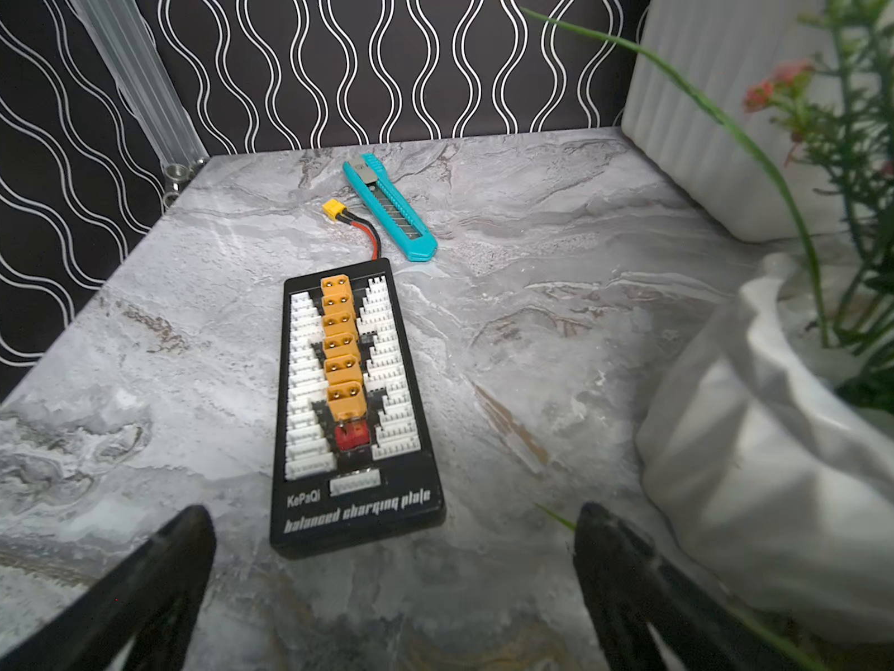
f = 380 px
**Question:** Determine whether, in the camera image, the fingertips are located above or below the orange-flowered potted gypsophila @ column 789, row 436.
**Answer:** Below.

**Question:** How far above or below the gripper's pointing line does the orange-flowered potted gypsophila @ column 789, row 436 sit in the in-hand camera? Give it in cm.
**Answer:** Up: 2 cm.

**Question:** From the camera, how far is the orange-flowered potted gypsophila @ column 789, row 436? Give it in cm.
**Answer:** Around 9 cm.

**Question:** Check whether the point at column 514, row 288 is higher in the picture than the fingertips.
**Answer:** Yes.

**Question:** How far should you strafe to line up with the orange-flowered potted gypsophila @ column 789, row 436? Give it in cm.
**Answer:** Right: 10 cm.

